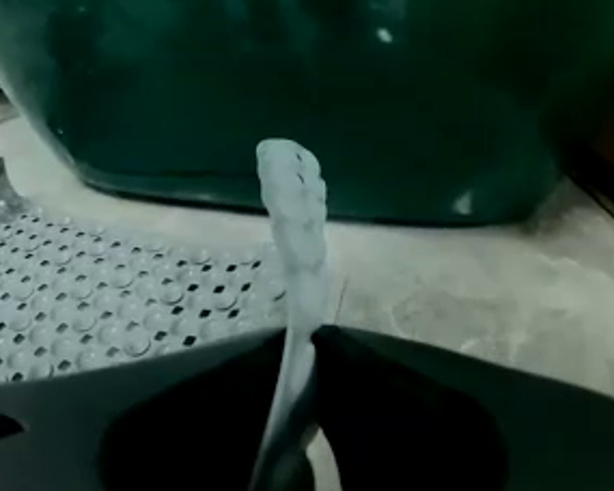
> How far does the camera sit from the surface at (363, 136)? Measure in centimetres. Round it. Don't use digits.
Thirty-one centimetres
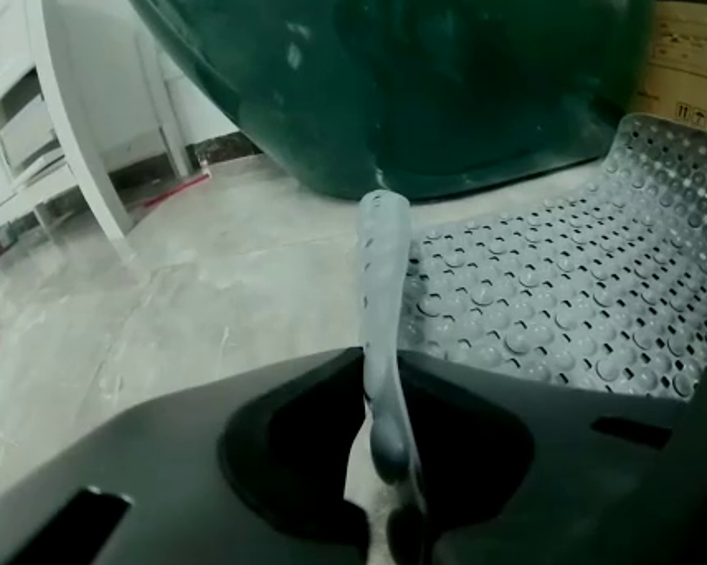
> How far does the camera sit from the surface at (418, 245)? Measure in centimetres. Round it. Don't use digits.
Twenty-nine centimetres
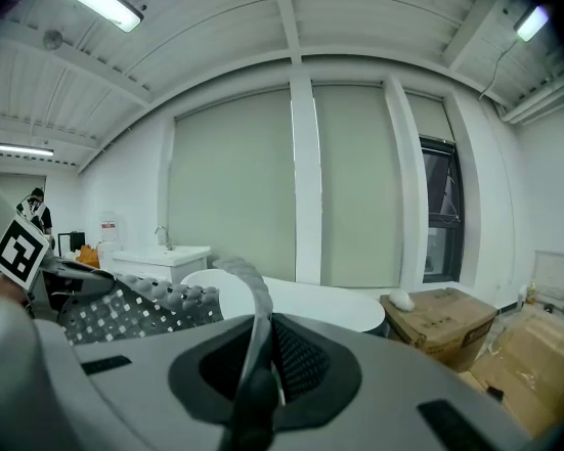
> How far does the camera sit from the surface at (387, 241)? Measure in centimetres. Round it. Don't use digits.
One hundred twenty-eight centimetres
